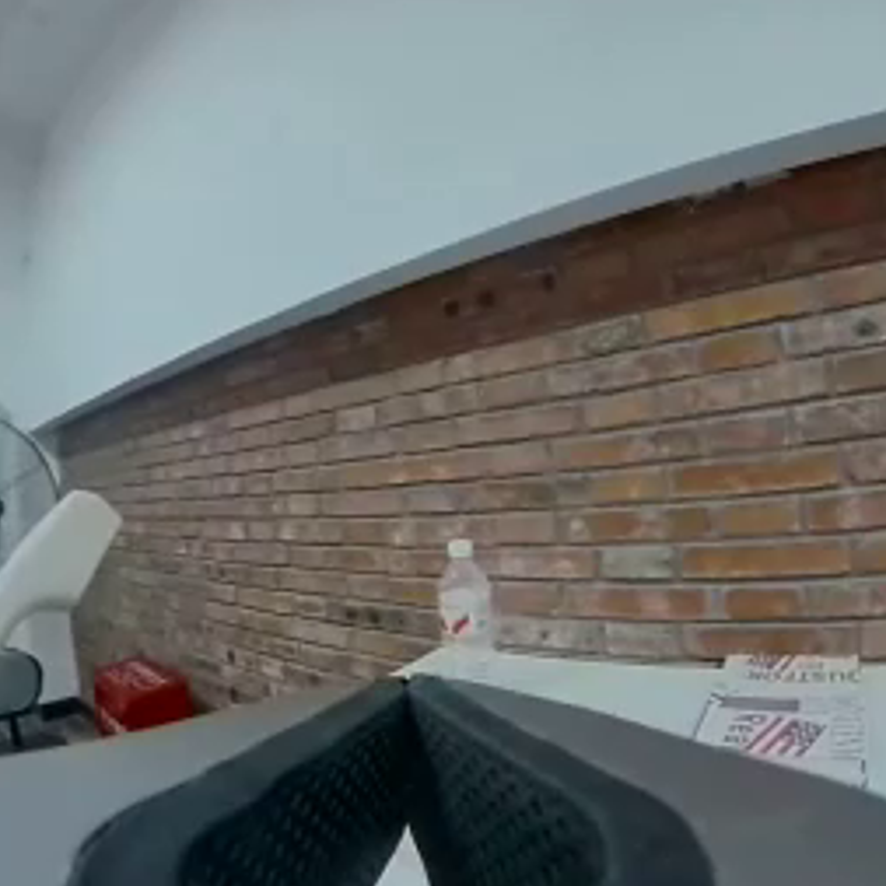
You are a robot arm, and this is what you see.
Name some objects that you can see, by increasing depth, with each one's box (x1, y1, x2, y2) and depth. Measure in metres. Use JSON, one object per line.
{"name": "clear plastic bottle", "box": [438, 539, 497, 648], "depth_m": 0.684}
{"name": "red box", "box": [95, 658, 200, 735], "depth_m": 1.270}

